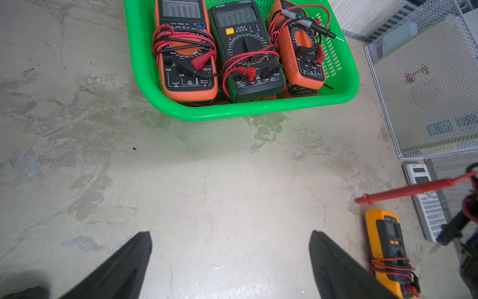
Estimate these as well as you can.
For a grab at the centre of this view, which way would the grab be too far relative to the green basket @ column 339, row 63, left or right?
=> left
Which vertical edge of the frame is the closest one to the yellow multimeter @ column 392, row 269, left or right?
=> right
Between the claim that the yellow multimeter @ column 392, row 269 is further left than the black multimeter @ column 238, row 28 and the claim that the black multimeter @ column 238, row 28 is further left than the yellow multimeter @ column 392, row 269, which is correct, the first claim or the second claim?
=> the second claim
